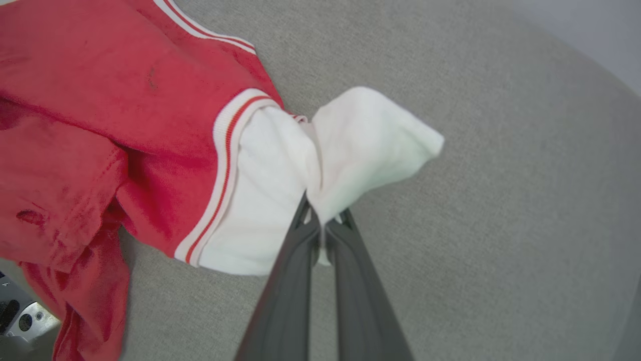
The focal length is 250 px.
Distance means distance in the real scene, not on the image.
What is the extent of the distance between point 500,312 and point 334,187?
21.1 centimetres

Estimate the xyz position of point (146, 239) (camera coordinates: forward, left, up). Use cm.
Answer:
(14.5, 10.4, -3.7)

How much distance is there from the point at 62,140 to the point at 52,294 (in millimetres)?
116

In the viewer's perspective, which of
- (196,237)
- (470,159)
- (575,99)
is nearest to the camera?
(196,237)

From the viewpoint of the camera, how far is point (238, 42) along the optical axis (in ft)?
0.681

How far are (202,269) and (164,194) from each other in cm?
7.3

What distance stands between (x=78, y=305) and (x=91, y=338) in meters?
0.044

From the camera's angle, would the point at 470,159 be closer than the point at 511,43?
Yes

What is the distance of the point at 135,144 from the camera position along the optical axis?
0.142m

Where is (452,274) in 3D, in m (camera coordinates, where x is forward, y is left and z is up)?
(0.198, -0.110, -0.080)

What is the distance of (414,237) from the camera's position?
7.86 inches

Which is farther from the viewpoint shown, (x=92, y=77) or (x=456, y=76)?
(x=456, y=76)

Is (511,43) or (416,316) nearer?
(416,316)

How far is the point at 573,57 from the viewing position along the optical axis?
25.8cm

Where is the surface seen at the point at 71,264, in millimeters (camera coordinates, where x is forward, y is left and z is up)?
(156, 167, -59)

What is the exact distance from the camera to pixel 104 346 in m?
0.180

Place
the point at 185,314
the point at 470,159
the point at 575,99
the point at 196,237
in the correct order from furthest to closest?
the point at 575,99
the point at 470,159
the point at 185,314
the point at 196,237

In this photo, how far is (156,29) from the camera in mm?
156

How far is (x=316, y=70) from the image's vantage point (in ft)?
0.701

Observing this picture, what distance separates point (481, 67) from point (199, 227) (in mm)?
281

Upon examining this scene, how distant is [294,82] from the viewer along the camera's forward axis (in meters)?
0.210

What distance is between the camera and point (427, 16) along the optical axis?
0.784 ft

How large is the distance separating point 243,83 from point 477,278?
0.751 feet
